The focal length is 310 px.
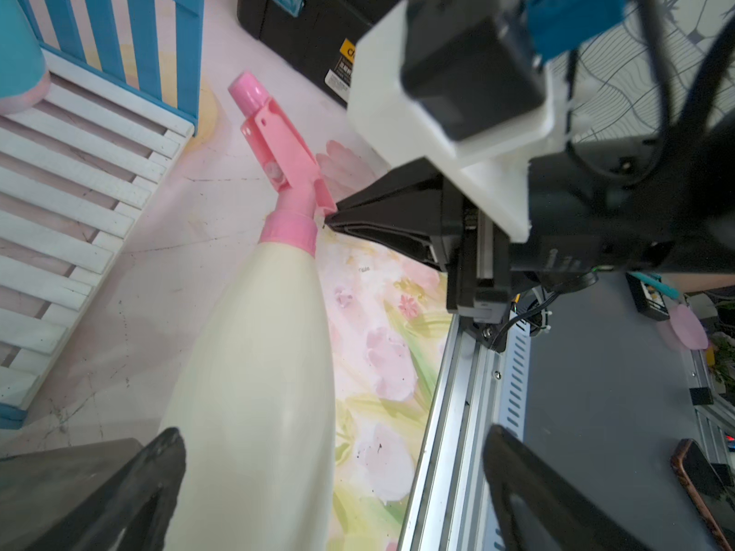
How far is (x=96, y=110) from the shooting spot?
0.869 ft

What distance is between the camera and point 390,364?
1.154 ft

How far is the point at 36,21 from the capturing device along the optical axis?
0.247 metres

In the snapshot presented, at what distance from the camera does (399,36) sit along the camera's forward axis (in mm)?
81

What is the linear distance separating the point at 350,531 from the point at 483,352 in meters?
0.253

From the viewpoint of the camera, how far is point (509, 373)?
1.433 feet

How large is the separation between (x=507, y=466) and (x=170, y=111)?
38.7 cm

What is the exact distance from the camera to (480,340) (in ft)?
1.408

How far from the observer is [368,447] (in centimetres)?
30.7

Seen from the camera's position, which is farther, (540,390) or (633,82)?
(633,82)

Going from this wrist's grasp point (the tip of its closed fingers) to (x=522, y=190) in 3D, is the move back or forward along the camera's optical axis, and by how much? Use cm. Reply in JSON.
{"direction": "forward", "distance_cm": 4.0}

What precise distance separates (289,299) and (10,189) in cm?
26.5

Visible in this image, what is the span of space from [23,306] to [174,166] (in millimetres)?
174

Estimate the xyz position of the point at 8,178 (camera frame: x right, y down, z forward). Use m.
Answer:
(-0.284, -0.072, 0.212)

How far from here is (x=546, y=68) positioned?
0.086m

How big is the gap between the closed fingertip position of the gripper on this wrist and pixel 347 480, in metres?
0.229

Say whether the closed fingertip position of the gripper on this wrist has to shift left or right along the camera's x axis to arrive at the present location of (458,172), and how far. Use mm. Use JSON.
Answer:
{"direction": "right", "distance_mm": 40}

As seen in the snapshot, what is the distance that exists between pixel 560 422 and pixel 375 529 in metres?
0.301

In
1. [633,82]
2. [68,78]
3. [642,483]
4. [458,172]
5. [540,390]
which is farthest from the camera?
[633,82]

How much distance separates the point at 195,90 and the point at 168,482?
1.073 feet

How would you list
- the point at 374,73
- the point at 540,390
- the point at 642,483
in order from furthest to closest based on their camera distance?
the point at 642,483 → the point at 540,390 → the point at 374,73

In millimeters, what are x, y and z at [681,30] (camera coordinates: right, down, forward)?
(431, -318, 472)

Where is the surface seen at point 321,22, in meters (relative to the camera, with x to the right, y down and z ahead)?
(-0.061, -0.308, 0.389)

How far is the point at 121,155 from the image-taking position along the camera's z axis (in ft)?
0.861

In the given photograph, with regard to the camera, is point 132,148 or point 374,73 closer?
point 374,73

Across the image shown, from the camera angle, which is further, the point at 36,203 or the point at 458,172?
the point at 36,203

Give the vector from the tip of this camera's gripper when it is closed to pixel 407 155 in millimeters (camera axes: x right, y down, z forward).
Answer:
(23, -84, 3)
